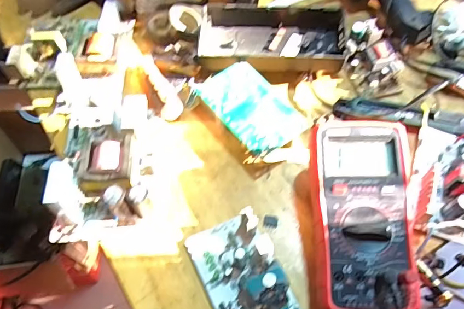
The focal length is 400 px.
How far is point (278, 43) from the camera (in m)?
0.490
